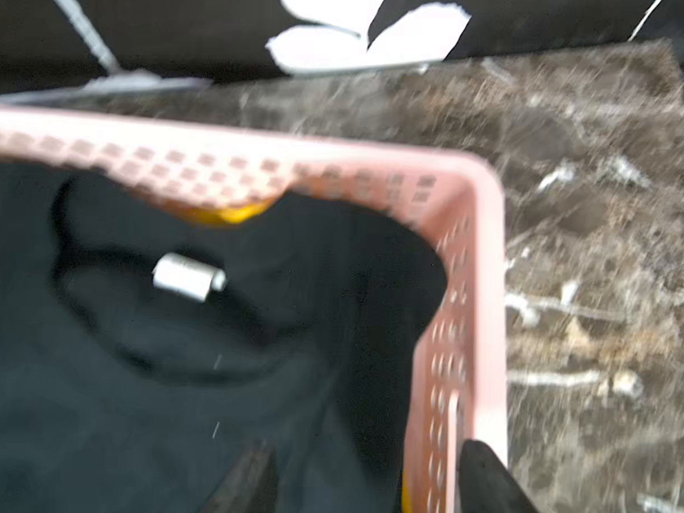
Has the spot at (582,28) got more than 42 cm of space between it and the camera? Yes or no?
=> No.
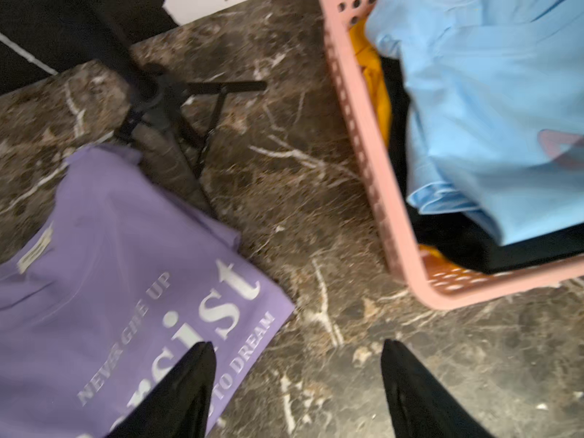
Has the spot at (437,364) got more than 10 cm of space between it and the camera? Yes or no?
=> Yes.
